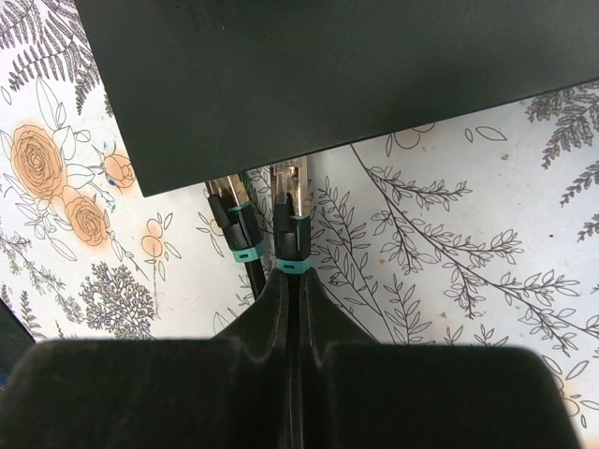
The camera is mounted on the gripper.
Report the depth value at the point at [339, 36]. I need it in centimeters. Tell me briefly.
The z-distance from the camera to the point at [339, 36] is 9.9 centimeters.
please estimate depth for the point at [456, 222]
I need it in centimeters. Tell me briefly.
Relative to the camera, the point at [456, 222] sits at a depth of 12.5 centimeters.
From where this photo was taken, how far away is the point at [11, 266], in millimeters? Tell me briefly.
The camera sees the point at [11, 266] at a depth of 230 millimeters.
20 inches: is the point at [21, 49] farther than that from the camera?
no
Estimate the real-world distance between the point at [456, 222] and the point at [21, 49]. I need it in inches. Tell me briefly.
From the point at [456, 222] to the point at [21, 49] it is 8.3 inches.
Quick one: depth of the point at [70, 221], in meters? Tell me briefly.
In camera coordinates, the point at [70, 221] has a depth of 0.197 meters.
